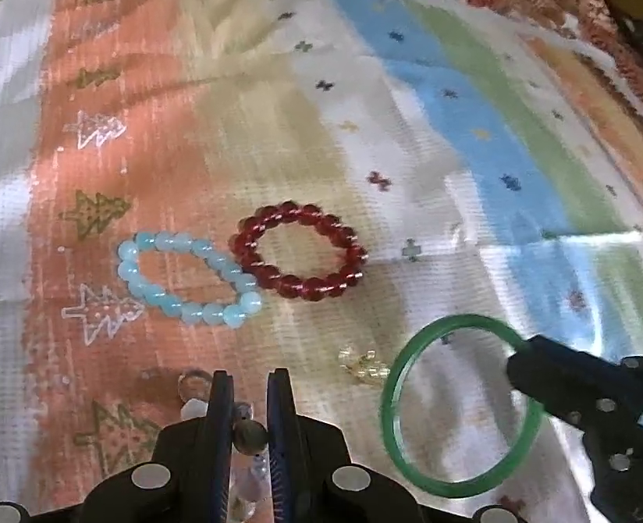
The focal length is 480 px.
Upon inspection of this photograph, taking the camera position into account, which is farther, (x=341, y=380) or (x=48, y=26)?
(x=48, y=26)

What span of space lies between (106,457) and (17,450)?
42 millimetres

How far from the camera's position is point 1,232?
0.225m

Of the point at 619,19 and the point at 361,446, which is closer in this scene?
the point at 361,446

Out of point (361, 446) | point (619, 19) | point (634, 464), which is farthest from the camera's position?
point (619, 19)

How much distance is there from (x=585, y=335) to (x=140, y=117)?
363mm

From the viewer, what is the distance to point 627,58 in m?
0.811

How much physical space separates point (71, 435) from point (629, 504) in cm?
21.6

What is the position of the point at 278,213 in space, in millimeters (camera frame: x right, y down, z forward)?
(-25, -29, 287)

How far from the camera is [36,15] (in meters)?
0.335

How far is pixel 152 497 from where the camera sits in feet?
0.226

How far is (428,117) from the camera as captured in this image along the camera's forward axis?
401 mm

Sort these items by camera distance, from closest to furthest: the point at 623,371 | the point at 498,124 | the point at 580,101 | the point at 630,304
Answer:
the point at 623,371 < the point at 630,304 < the point at 498,124 < the point at 580,101

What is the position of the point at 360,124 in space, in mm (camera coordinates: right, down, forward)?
(32, -107, 367)

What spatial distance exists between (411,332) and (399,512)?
207mm

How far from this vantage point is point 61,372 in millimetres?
198

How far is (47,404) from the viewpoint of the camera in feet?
0.610

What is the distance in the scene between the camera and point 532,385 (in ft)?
0.566

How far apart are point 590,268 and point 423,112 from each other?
0.199m

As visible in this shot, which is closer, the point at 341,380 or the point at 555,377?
the point at 555,377

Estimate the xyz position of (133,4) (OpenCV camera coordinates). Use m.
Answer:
(-0.170, -0.248, 0.383)

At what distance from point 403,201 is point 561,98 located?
0.401 meters

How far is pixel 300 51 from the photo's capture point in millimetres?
409
